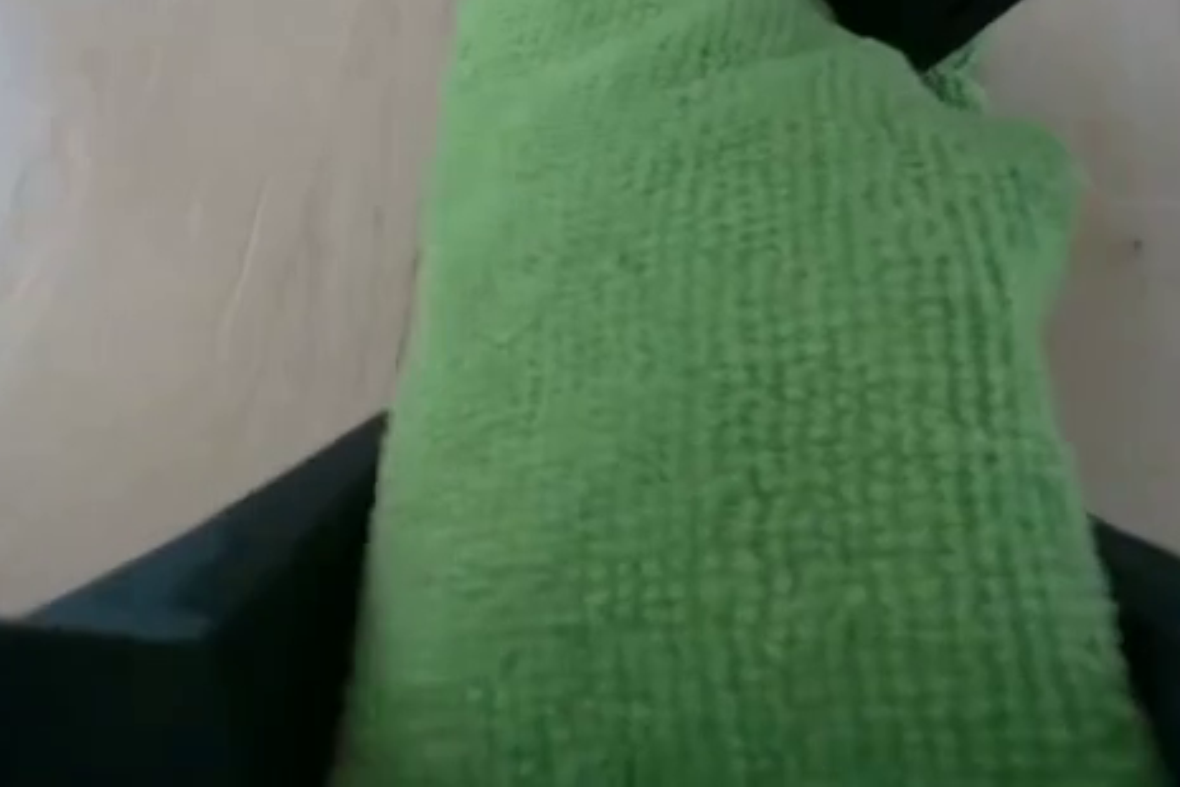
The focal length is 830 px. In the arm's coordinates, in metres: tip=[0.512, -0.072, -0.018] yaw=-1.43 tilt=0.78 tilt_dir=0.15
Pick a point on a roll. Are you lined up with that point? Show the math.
Roll: pixel (742, 382)
Spot straight below the gripper: (616, 471)
Error right in the image ≈ 0.009 m
Error up in the image ≈ -0.001 m
Image right, in the arm's axes = (cos(yaw), sin(yaw)) = (cos(-1.43), sin(-1.43)) = (0.140, -0.990)
Image up, in the arm's axes = (-sin(yaw), cos(yaw)) = (0.990, 0.140)
Move = error right · image right + error up · image up = 0.009 · (0.140, -0.990) + (-0.001) · (0.990, 0.140) = (0.000, -0.009) m
Target = tip + move = (0.512, -0.072) + (0.000, -0.009) = (0.512, -0.081) m
Length of the move = √(0.000² + (-0.009)²) = 0.009 m
Lined up (within 0.02 m)? 0.009 < 0.02, so yes
